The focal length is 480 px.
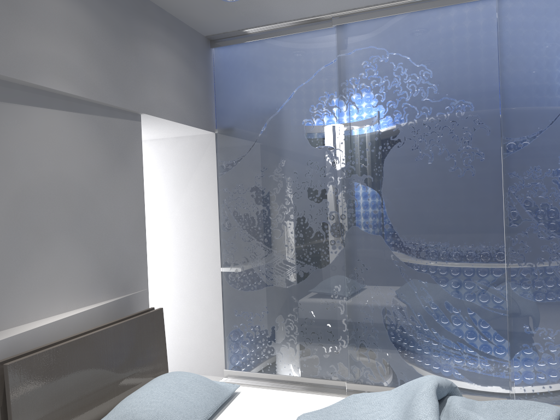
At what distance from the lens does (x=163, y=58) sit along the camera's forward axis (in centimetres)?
326

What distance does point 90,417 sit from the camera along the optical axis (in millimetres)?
2248

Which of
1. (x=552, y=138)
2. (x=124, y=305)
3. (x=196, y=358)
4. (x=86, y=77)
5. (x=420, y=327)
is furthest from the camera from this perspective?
(x=196, y=358)

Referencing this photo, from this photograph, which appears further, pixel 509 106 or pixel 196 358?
pixel 196 358

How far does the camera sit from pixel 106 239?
2724mm

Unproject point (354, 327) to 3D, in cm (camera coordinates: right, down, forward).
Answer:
(54, 86, 352)

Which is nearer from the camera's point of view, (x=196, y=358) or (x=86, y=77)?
(x=86, y=77)

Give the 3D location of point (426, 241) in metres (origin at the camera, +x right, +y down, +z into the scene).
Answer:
(1.00, 0.22, 3.33)

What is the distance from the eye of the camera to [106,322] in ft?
8.64

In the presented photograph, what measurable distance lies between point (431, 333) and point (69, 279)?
234 cm

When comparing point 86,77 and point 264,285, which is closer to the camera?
point 86,77

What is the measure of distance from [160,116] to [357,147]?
1.39m

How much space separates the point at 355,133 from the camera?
348cm

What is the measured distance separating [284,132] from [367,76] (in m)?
0.74

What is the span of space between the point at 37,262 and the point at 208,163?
1.88m

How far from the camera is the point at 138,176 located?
9.88 feet

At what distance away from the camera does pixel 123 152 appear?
288 cm

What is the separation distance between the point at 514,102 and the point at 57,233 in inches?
110

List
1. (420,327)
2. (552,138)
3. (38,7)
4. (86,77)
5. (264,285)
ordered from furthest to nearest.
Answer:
(264,285), (420,327), (552,138), (86,77), (38,7)

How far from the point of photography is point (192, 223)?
4.05 meters

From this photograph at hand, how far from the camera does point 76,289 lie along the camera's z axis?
2.51 meters

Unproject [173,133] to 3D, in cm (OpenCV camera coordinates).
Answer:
(-85, -61, 390)

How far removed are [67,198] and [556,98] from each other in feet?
9.55
